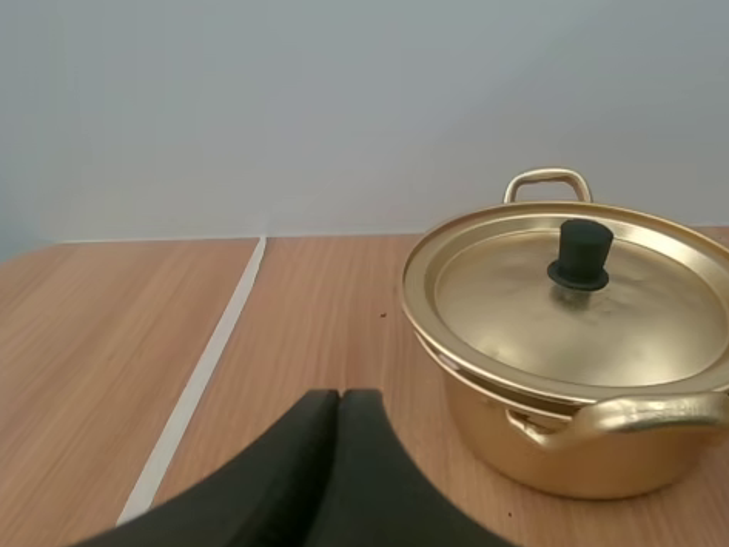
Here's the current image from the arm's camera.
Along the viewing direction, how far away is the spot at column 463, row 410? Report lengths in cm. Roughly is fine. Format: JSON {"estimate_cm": 27}
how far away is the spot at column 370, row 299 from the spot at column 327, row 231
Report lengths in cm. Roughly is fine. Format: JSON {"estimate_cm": 11}
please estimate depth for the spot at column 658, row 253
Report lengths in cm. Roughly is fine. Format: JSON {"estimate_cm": 31}
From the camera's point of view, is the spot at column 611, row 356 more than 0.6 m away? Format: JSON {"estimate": false}
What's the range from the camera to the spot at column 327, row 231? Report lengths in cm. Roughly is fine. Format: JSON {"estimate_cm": 51}
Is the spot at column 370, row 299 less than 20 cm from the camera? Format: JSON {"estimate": false}
